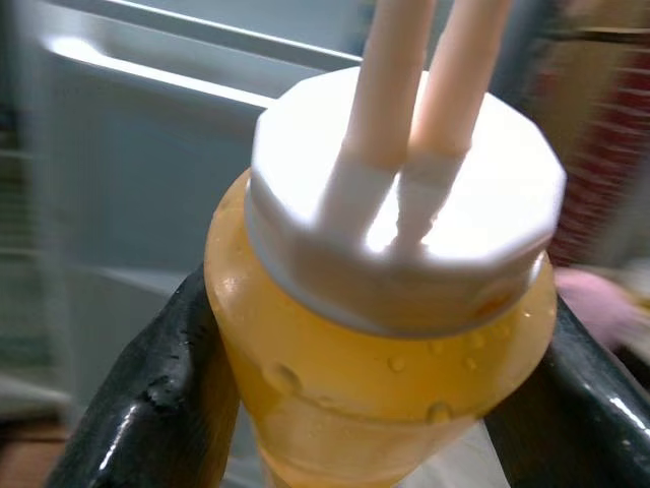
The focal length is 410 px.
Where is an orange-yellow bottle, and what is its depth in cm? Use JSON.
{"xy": [373, 341], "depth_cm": 5.7}
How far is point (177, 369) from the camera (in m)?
0.059
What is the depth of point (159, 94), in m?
0.344
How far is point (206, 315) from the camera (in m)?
0.066
